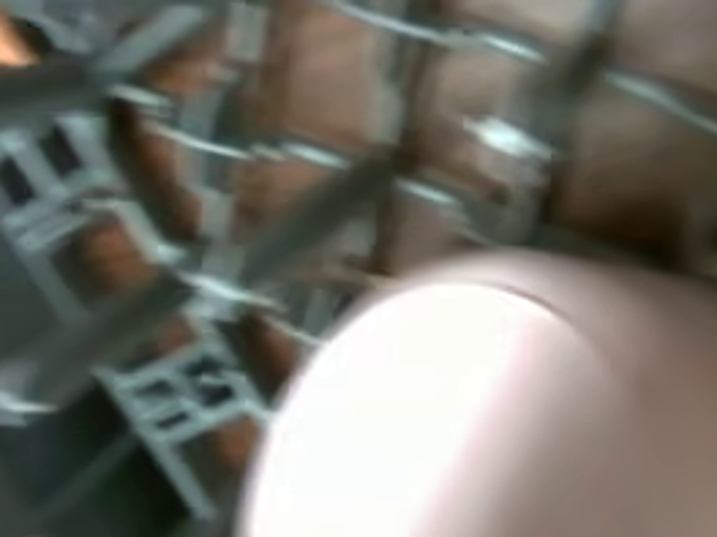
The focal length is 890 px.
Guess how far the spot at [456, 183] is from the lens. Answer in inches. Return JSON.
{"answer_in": 9}

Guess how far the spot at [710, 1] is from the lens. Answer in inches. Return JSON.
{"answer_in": 7}

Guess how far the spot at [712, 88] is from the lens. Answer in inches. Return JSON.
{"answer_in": 7}

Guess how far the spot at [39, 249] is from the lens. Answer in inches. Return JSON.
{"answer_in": 10}

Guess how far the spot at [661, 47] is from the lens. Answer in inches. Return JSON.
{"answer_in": 7}

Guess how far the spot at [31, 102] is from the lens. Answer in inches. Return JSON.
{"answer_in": 8}

